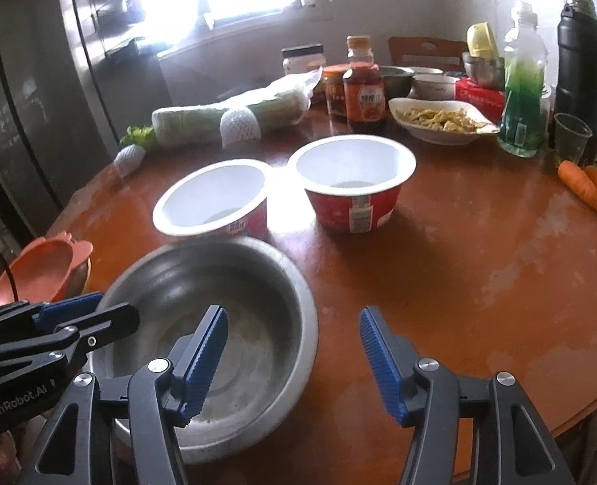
Need depth of pixel (x=367, y=95) from the camera. (in meters) 0.348
Tell me the distance from the viewpoint to pixel (x=468, y=392). (in meters) 0.065
What's the depth to pixel (x=485, y=232)? (in meters) 0.207
